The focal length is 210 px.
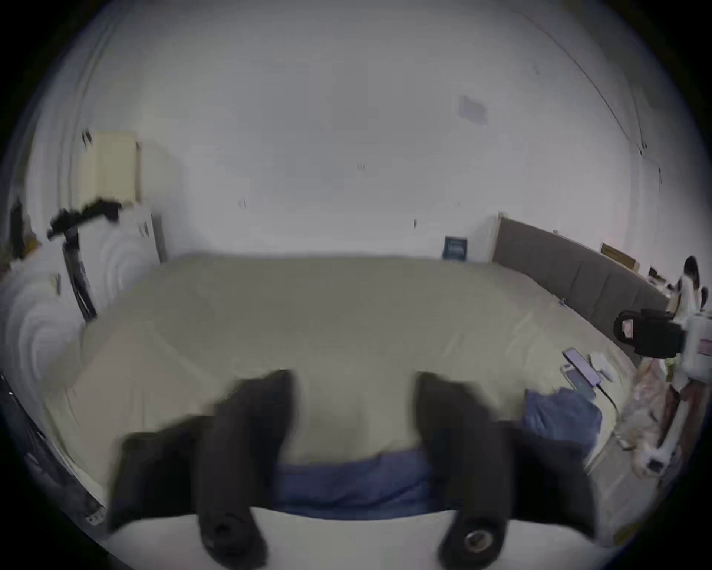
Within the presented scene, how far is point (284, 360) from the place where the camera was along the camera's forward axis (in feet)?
1.304

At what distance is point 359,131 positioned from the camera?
890mm

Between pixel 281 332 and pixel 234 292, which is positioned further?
pixel 234 292

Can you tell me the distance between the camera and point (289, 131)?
2.802 ft

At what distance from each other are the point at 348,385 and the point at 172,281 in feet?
2.861

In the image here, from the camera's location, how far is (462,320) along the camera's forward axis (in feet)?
1.828

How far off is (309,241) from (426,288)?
676mm

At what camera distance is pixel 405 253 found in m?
1.189

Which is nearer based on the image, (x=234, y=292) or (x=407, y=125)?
(x=234, y=292)

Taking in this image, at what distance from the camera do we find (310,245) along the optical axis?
111.8cm

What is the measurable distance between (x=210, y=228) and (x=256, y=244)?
31.8 centimetres

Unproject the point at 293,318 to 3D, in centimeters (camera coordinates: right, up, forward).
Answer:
(-16.7, -8.5, 53.5)

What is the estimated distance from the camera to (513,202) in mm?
1099

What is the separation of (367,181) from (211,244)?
0.969m

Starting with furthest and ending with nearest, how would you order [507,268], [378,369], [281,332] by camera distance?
1. [507,268]
2. [281,332]
3. [378,369]

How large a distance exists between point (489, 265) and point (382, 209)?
704 mm

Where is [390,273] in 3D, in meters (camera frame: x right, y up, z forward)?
(0.144, 0.052, 0.880)

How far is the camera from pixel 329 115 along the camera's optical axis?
2.752 feet

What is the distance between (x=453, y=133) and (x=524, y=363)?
3.901ft

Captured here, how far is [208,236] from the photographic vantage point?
3.368 feet

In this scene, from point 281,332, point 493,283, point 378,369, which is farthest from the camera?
point 493,283

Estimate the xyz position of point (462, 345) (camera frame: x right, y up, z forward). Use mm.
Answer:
(259, -145, 461)
